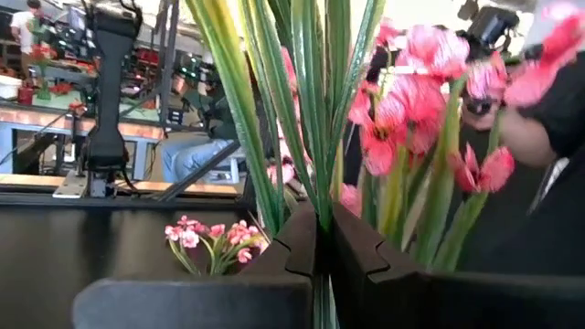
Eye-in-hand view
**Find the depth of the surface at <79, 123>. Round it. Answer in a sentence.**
The surface at <79, 123> sits 150 cm from the camera.

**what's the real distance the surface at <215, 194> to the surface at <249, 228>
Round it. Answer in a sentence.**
The vector from the surface at <215, 194> to the surface at <249, 228> has a length of 26 cm.

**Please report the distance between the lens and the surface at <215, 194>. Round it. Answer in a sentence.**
The camera sees the surface at <215, 194> at a depth of 84 cm.

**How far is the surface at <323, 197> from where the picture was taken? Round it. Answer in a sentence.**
The camera depth at the surface at <323, 197> is 9 cm.

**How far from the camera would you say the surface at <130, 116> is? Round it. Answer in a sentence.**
From the look of it, the surface at <130, 116> is 179 cm from the camera.

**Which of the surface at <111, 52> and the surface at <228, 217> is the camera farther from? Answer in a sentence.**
Of the surface at <111, 52> and the surface at <228, 217>, the one sitting further away is the surface at <228, 217>.

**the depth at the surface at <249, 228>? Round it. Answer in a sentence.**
Along the camera's viewing axis, the surface at <249, 228> is 62 cm out.

